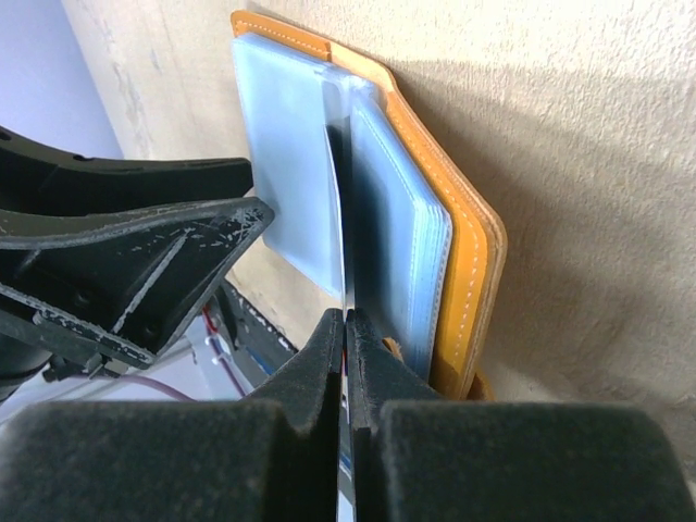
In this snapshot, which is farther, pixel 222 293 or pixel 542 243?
pixel 222 293

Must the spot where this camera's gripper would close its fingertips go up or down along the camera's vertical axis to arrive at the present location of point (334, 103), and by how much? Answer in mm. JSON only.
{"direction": "up", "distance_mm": 64}

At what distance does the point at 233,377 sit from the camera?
1.819ft

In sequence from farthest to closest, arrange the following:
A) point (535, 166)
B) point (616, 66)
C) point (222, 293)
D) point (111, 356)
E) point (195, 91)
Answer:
point (222, 293), point (195, 91), point (111, 356), point (535, 166), point (616, 66)

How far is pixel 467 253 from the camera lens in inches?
3.65

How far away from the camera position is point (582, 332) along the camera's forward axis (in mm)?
110

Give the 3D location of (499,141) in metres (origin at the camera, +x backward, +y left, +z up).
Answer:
(-0.107, -0.034, 0.027)

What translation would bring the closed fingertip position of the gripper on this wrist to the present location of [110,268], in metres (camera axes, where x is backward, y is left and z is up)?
(-0.038, 0.093, 0.015)

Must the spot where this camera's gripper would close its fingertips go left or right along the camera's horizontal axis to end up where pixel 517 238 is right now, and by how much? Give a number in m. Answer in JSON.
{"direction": "right", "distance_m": 0.042}

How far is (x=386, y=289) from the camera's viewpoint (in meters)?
0.126

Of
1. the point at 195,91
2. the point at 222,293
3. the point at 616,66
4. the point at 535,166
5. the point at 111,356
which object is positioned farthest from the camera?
the point at 222,293

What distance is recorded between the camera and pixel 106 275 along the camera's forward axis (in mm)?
188

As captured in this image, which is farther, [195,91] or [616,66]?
[195,91]

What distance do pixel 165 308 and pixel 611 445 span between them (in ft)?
0.649

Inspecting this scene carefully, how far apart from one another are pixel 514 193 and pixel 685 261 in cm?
3.8

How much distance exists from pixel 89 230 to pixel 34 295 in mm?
31

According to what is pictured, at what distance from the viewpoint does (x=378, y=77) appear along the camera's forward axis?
0.419 feet

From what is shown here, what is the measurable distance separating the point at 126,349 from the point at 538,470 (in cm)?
19.4

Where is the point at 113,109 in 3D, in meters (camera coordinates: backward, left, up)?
(-0.544, 0.270, 0.175)

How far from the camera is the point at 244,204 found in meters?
0.193

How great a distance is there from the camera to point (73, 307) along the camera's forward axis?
182mm

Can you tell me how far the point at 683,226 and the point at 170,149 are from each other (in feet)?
1.237

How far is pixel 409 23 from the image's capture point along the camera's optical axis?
0.379ft

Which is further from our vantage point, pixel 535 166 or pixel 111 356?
pixel 111 356

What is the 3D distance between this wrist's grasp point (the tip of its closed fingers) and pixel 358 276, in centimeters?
1.3

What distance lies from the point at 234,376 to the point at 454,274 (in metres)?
0.500

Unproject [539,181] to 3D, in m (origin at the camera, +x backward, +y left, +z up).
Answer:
(-0.103, -0.042, 0.017)
